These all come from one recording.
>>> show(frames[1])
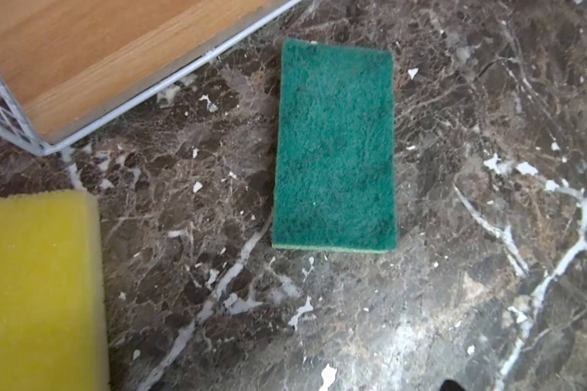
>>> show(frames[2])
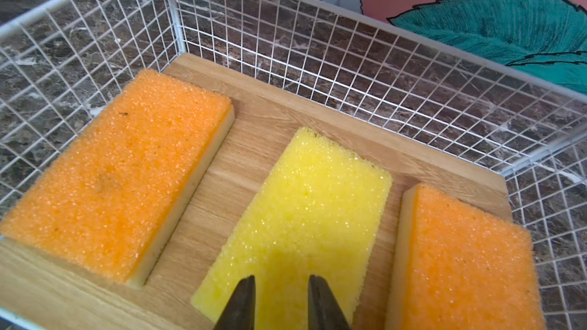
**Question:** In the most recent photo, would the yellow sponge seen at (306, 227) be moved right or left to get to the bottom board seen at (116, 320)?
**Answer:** left

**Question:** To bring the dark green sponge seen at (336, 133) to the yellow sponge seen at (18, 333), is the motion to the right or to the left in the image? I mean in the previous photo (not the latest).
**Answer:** left

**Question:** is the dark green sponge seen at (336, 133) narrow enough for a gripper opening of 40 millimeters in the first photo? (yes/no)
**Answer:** no

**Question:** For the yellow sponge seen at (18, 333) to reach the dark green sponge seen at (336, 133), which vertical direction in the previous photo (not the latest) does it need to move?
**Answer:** up

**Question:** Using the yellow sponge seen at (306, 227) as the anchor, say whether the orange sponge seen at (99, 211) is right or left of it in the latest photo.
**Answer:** left

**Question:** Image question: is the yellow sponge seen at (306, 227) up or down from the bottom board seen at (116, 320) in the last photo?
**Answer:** up

